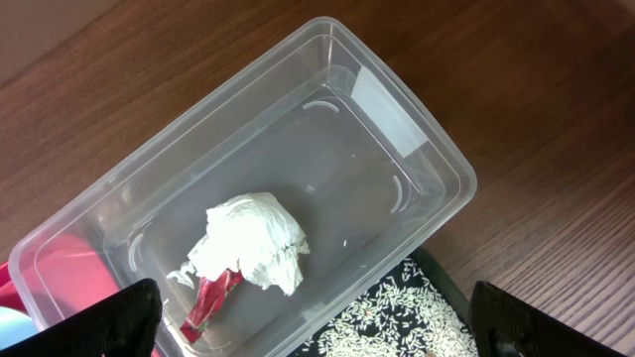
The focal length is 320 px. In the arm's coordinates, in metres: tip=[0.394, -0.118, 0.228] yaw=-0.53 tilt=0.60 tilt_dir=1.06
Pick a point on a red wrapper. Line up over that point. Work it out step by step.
Red wrapper: at (214, 291)
Going straight down, the gripper lands at: (318, 251)
Offset right in the image ~ -0.097 m
Offset up in the image ~ -0.036 m
Image right, in the arm's axes = (cos(yaw), sin(yaw)) = (cos(-0.53), sin(-0.53)) = (0.863, -0.506)
Image up, in the arm's axes = (-sin(yaw), cos(yaw)) = (0.506, 0.863)
Move = offset right * image right + offset up * image up = -0.097 * (0.863, -0.506) + (-0.036) * (0.506, 0.863) = (-0.102, 0.018) m
Target = tip + move = (0.394, -0.118) + (-0.102, 0.018) = (0.292, -0.100) m
Length of the move = sqrt((-0.102)**2 + 0.018**2) = 0.104 m
Lined up before moving (within 0.02 m)? 0.104 >= 0.02, so no
